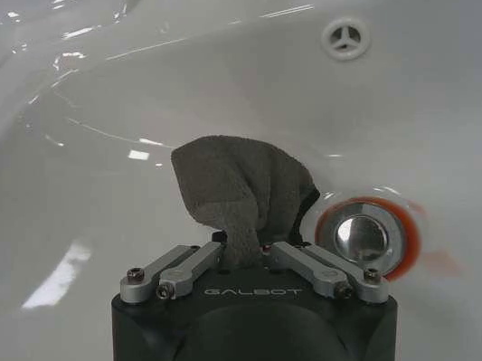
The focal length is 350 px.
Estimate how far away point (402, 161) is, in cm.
23.2
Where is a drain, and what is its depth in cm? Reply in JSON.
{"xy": [345, 39], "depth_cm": 20.9}
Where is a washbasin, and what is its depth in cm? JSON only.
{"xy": [102, 54], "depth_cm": 29.3}
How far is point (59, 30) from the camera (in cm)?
33.3
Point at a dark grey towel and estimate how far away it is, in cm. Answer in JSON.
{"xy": [247, 190], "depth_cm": 18.9}
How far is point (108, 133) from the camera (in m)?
0.30
